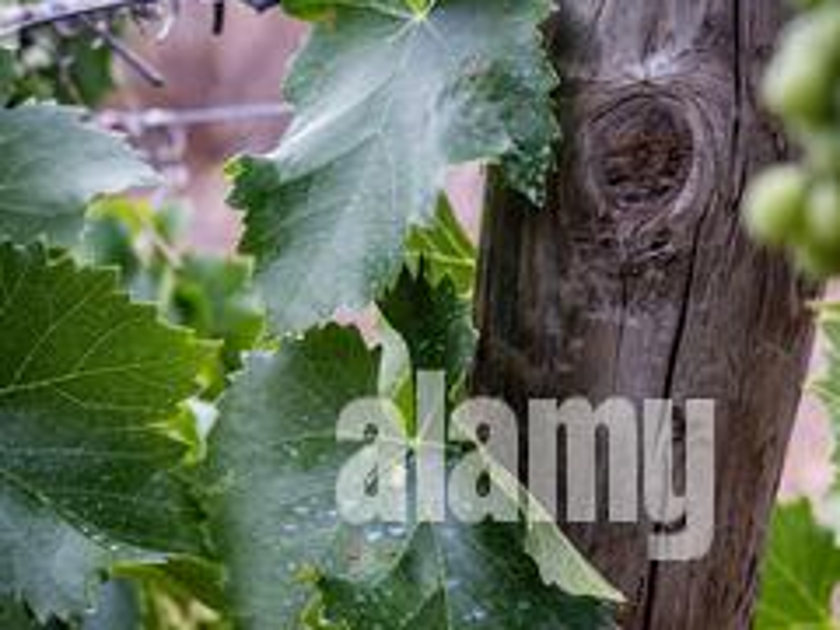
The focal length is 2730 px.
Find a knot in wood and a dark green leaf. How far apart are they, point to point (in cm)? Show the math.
Knot in wood: pixel (642, 155), depth ≈ 89.4 cm
Dark green leaf: pixel (393, 106), depth ≈ 89.1 cm
Offset in the image plane ≈ 8.3 cm
Depth offset = 89.4 - 89.1 = 0.3 cm
Straight-line distance = √(offset in the image plane² + depth offset²) = √(8.3² + 0.3²) = 8.3 cm
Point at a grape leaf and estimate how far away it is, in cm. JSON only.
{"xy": [390, 572], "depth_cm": 90.5}
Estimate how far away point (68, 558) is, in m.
0.950
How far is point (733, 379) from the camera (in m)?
0.916
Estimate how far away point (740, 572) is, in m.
0.949
